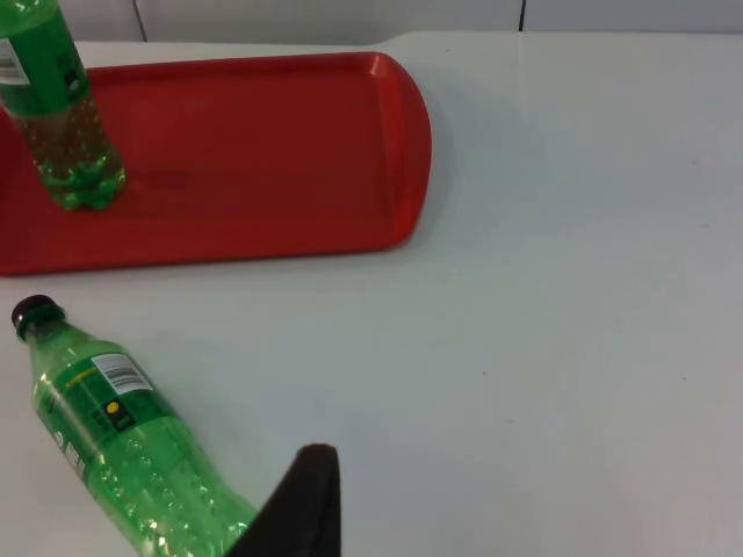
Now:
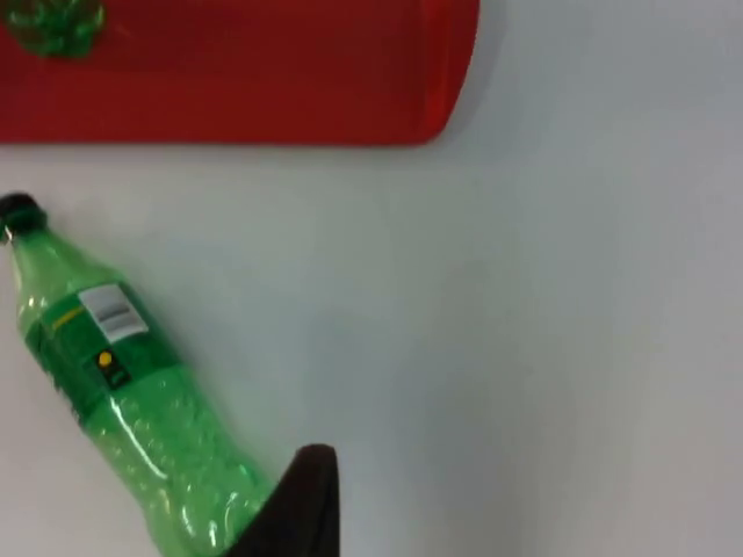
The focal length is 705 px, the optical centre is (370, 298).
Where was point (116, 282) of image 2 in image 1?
[125, 354]
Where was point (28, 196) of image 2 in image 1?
[47, 297]
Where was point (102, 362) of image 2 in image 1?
[110, 410]
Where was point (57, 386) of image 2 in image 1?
[65, 445]
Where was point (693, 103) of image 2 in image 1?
[622, 201]
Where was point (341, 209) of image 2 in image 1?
[328, 300]
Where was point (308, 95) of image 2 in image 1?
[295, 220]
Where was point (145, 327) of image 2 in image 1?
[150, 388]
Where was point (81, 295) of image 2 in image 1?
[94, 359]
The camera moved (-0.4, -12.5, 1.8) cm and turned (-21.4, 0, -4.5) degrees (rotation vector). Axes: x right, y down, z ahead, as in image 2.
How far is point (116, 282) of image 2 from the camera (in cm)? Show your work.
Match in image 1: (125, 354)
Lens distortion: small
Corrected for the turn = (125, 354) rotated by (21.4, 0, 4.5) degrees = (120, 64)
Shift in y = 64 - 282 = -218 px
Pixels from centre = 64 - 298 = -234 px
Depth = (focal length · move down - pixels from centre · move ahead) / shift = (705 · (-12.5) - (-234) · 1.8) / (-218) = (-8812.5 - (-421.2)) / (-218) = -8391.3 / (-218) = 38.5 cm
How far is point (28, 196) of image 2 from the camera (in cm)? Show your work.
Match in image 1: (47, 297)
Lens distortion: small
Corrected for the turn = (47, 297) rotated by (21.4, 0, 4.5) degrees = (33, -8)
Shift in y = -8 - 196 = -204 px
Pixels from centre = -8 - 298 = -306 px
Depth = (focal length · move down - pixels from centre · move ahead) / shift = (705 · (-12.5) - (-306) · 1.8) / (-204) = (-8812.5 - (-550.8)) / (-204) = -8261.7 / (-204) = 40.5 cm
